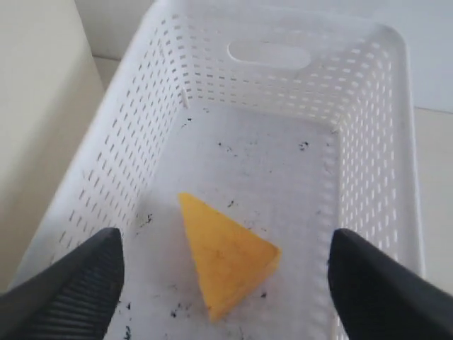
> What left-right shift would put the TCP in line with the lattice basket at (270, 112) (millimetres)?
right by 35
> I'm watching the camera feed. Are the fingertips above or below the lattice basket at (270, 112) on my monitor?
below
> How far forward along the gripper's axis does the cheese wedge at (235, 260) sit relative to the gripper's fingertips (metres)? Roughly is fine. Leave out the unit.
0.05
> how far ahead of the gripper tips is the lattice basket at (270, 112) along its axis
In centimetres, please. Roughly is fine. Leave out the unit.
16
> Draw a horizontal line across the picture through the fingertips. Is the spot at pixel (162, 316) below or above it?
below
